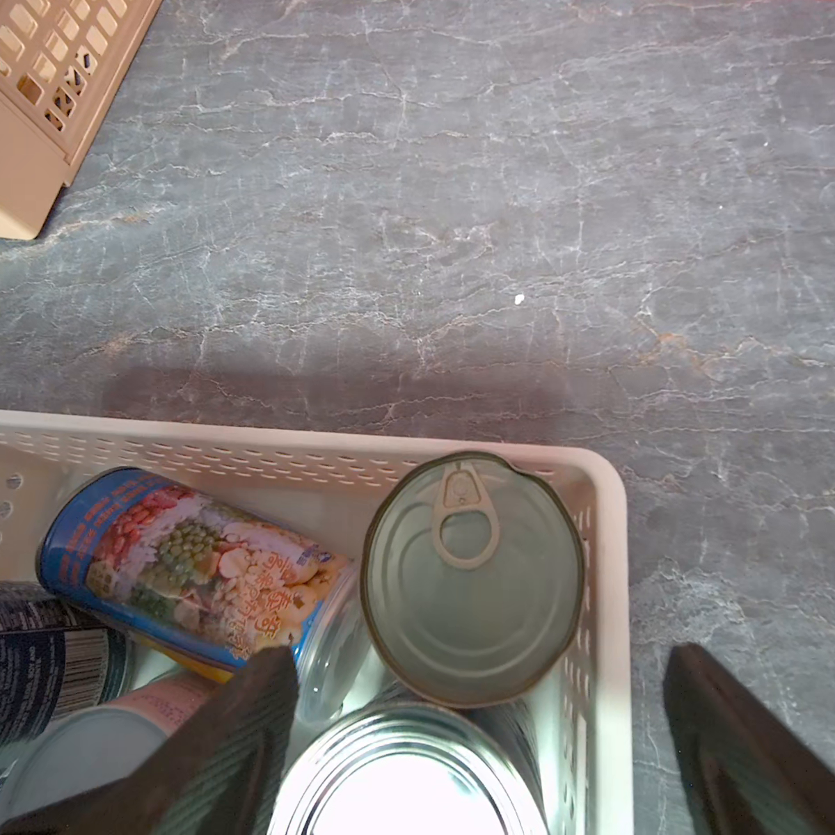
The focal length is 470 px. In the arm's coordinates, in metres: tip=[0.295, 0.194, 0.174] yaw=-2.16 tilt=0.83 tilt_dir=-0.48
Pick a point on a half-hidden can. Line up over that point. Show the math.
Half-hidden can: at (474, 546)
Going straight down, the gripper lands at: (494, 650)
Error right in the picture ≈ -0.006 m
Error up in the picture ≈ 0.029 m
Picture right, in the arm's axes = (cos(yaw), sin(yaw)) = (cos(-2.16), sin(-2.16)) = (-0.556, -0.831)
Picture up, in the arm's axes = (-sin(yaw), cos(yaw)) = (0.831, -0.556)
Move = error right · picture right + error up · picture up = -0.006 · (-0.556, -0.831) + 0.029 · (0.831, -0.556) = (0.027, -0.011) m
Goal = tip + move = (0.295, 0.194) + (0.027, -0.011) = (0.322, 0.183) m
Distance to move = √(0.027² + (-0.011)²) = 0.029 m
Lined up before moving (within 0.02 m)? 0.029 ≥ 0.02, so no
